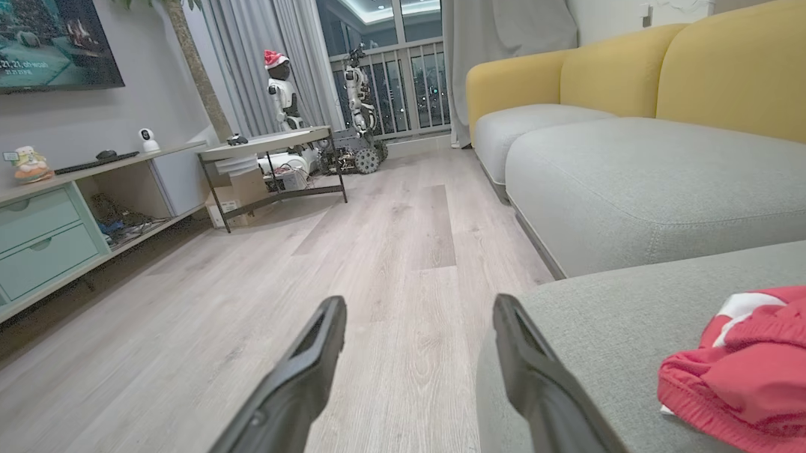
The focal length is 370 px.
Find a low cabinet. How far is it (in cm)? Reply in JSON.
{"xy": [28, 232], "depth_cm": 128.5}
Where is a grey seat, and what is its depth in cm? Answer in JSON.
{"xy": [612, 329], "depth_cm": 34.1}
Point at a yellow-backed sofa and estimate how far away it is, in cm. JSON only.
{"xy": [687, 75], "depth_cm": 125.5}
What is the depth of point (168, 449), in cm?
76.2
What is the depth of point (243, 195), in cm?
219.3
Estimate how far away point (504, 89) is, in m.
2.549
